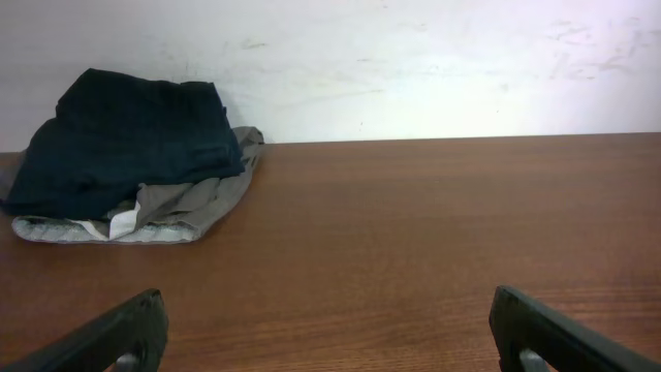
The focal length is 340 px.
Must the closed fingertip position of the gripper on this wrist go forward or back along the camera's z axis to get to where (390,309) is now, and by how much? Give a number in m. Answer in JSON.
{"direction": "forward", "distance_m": 0.205}

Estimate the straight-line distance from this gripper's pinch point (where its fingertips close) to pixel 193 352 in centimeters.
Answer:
22.2

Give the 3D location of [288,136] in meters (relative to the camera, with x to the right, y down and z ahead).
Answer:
(-0.079, -0.091, 0.620)

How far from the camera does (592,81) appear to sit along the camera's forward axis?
0.63 metres

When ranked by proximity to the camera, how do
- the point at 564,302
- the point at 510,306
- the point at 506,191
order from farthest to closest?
the point at 506,191 → the point at 564,302 → the point at 510,306

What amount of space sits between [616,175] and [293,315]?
556 mm

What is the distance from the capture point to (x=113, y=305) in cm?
30.2

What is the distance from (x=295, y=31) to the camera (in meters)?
0.53

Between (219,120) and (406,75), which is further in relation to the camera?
(406,75)

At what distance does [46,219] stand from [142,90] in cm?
23.6

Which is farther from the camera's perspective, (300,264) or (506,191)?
(506,191)

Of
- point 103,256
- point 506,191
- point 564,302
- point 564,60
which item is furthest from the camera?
point 564,60

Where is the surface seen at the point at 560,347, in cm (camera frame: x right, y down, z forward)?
(4.7, 3.3, 6.8)

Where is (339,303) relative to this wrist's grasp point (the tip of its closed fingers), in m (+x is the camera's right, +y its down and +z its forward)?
(0.008, 0.073, 0.212)

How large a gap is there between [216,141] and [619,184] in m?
0.60

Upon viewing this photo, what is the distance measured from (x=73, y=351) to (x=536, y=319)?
95 mm

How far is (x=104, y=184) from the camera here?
388 mm

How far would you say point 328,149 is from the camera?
60.0 centimetres

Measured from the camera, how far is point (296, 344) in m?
0.27

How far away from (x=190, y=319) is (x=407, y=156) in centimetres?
41.8

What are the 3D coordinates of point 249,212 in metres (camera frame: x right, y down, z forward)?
(-0.105, 0.033, 0.430)

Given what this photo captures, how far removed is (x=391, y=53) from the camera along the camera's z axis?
22.18 inches

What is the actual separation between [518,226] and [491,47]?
1.108 ft

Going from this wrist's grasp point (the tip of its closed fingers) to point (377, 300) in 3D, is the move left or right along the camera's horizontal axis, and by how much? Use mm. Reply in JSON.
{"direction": "right", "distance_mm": 44}

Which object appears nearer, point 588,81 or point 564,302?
point 564,302

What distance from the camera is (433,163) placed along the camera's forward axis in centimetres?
55.5

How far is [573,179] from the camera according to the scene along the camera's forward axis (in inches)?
20.23
